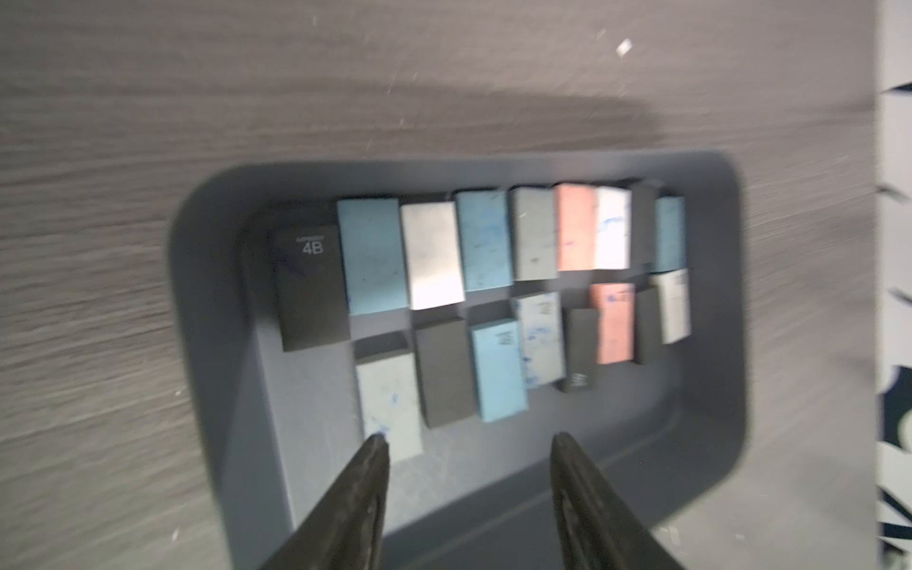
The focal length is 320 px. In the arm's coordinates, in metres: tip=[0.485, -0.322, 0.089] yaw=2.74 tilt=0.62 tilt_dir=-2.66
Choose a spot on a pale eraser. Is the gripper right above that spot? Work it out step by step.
Pale eraser: at (390, 399)
Where the gripper would land: (412, 390)
Error right in the picture ≈ -0.010 m
Error up in the picture ≈ -0.002 m
Picture right, in the arm's axes = (cos(yaw), sin(yaw)) = (cos(2.74), sin(2.74)) = (-0.920, 0.391)
Picture up, in the arm's axes = (-sin(yaw), cos(yaw)) = (-0.391, -0.920)
Move = error right * picture right + error up * picture up = -0.010 * (-0.920, 0.391) + (-0.002) * (-0.391, -0.920) = (0.010, -0.002) m
New position = tip + move = (0.485, -0.322) + (0.010, -0.002) = (0.495, -0.324) m
Length of the move = sqrt(0.010^2 + (-0.002)^2) = 0.010 m
Lined up (within 0.02 m)? 0.010 < 0.02, so yes
